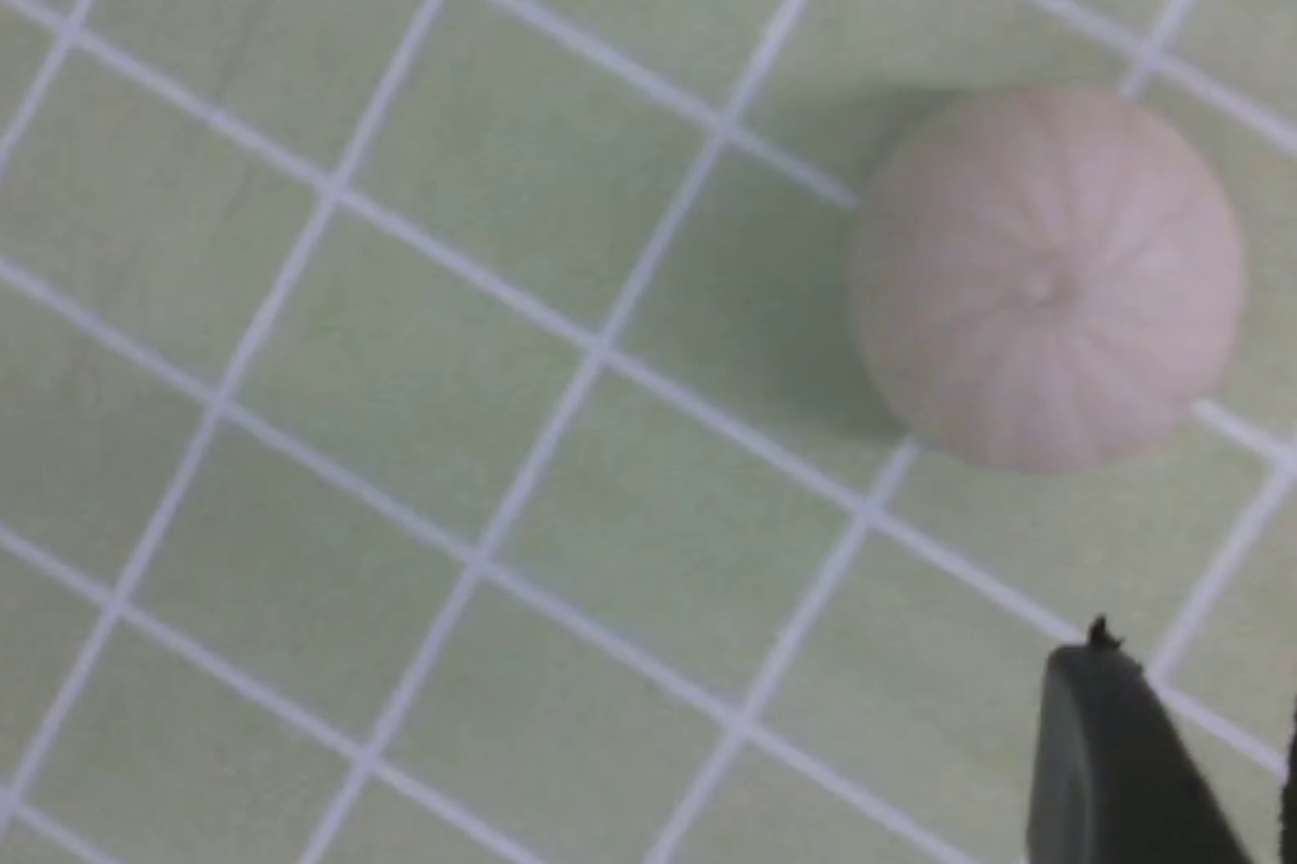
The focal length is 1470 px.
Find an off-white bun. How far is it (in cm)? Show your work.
Location: (1045, 274)
Edges: (851, 281), (1244, 281)
Size in pixels = 1244 - 851 = 393 px
Real size ≈ 5.2 cm
Distance from the camera = focal length * real size / size in pixels = 1470 * 5.2 / 393 = 19.5 cm
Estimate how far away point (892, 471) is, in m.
0.227
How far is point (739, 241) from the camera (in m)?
0.227
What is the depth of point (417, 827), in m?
0.244
